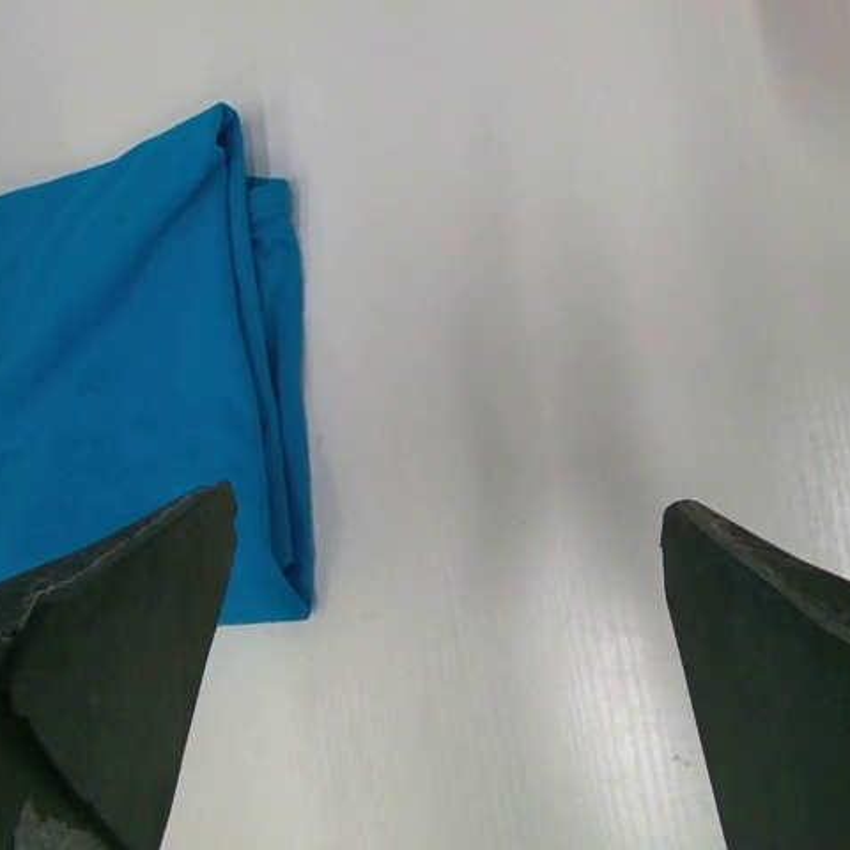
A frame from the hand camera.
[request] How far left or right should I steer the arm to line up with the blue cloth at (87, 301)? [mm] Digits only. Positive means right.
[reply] -157
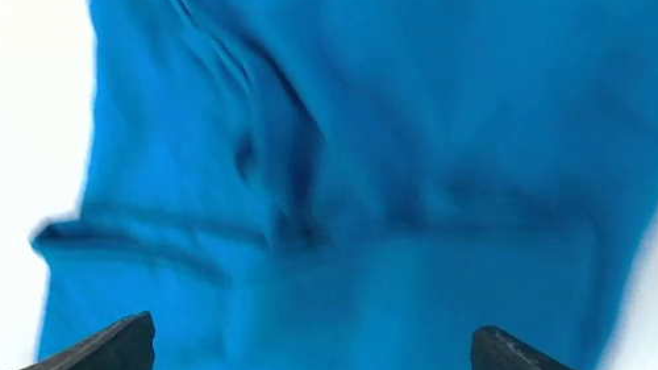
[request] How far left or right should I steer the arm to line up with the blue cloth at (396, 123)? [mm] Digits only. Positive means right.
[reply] +28
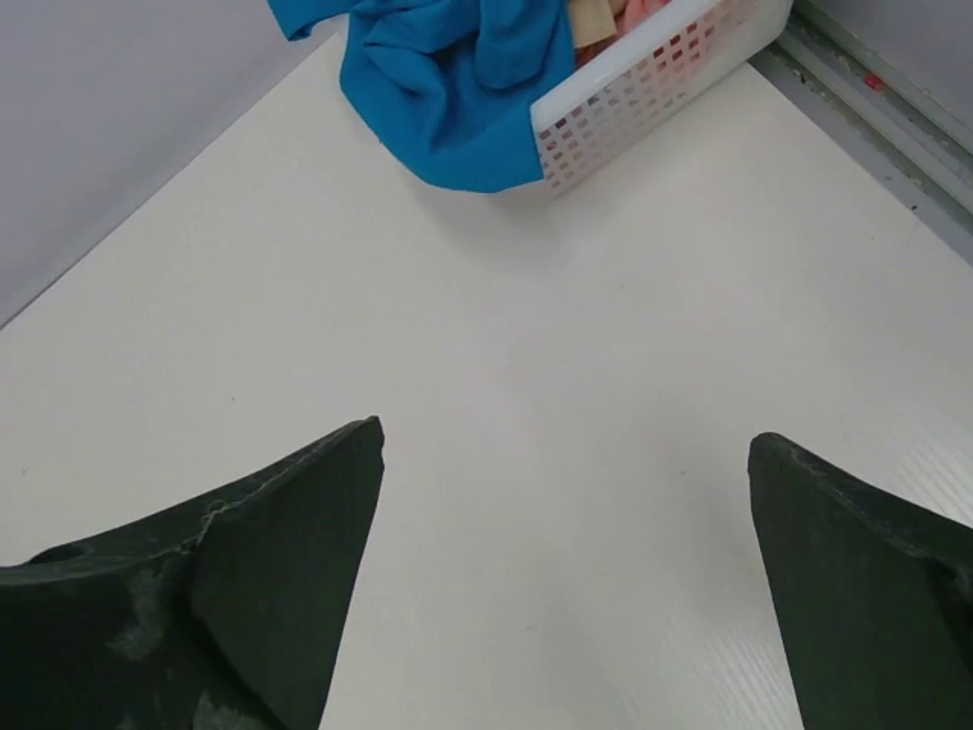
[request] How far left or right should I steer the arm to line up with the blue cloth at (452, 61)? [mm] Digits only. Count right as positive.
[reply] -68
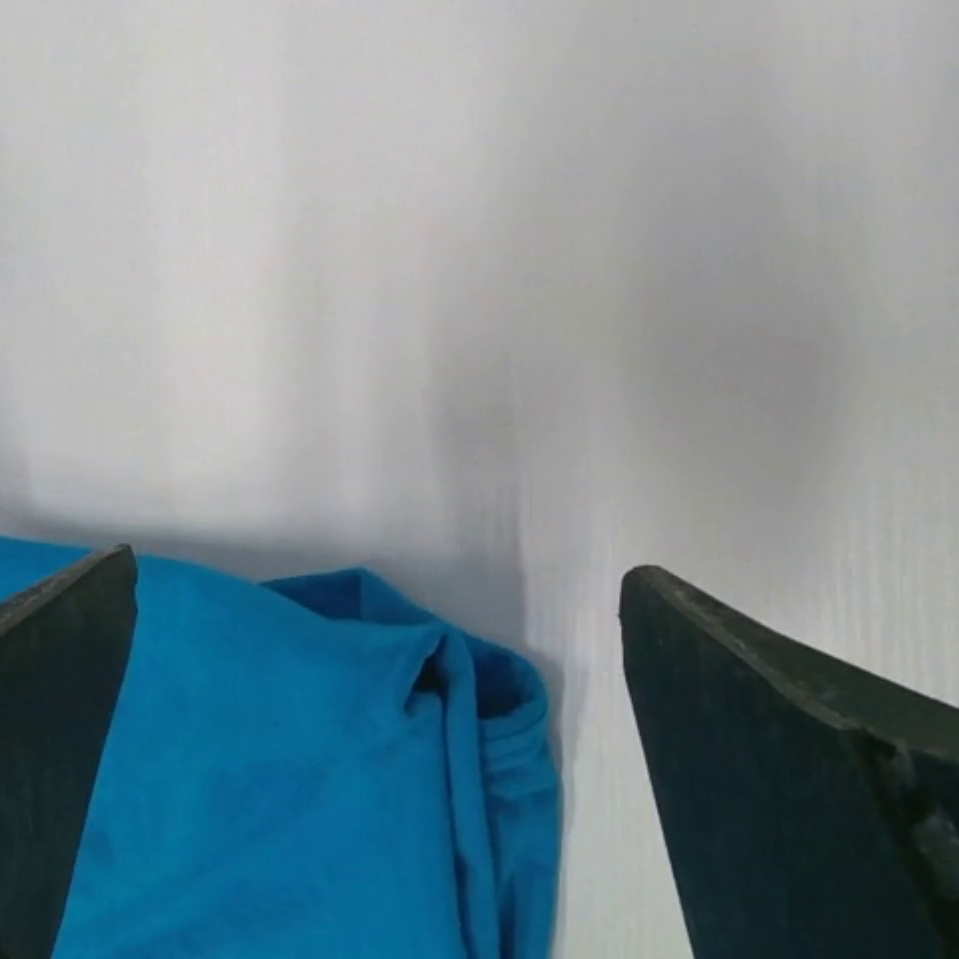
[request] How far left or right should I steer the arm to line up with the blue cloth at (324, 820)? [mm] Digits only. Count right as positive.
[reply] -16
